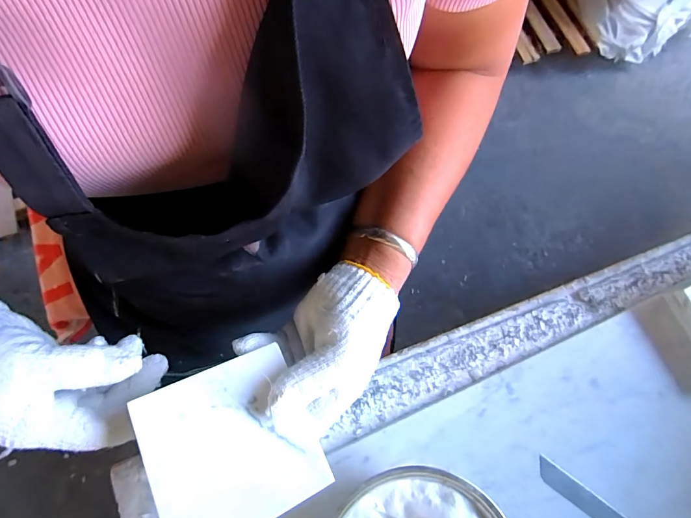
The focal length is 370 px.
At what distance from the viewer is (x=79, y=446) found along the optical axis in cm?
22.1

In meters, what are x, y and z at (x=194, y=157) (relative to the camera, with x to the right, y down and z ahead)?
(-0.077, -0.051, 0.183)

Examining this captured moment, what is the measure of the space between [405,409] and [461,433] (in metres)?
0.051

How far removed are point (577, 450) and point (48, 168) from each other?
0.417m

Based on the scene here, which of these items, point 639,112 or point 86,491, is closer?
point 86,491

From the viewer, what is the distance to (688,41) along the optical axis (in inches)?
52.45

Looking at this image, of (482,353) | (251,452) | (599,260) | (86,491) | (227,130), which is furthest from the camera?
(599,260)

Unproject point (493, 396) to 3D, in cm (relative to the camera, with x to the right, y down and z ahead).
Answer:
(13.1, 12.3, 32.8)

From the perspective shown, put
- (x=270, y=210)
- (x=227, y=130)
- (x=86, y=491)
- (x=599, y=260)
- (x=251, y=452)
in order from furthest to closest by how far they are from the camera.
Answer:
(x=599, y=260), (x=86, y=491), (x=251, y=452), (x=227, y=130), (x=270, y=210)

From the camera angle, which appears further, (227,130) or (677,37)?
(677,37)

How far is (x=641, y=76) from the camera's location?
4.389ft

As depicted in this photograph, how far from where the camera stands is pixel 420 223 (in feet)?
0.948

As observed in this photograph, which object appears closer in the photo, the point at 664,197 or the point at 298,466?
the point at 298,466

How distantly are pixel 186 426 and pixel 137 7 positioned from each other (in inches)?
8.62

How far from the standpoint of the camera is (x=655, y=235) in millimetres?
1321

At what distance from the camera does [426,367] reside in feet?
1.117

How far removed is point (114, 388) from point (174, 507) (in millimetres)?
101

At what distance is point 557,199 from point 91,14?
1446 mm

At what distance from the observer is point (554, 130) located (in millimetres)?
1354

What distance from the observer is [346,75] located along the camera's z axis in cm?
16.9

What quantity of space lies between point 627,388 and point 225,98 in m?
0.403

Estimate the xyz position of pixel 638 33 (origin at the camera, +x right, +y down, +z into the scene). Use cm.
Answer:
(96.6, -74.3, 128.9)

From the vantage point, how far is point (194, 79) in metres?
0.159
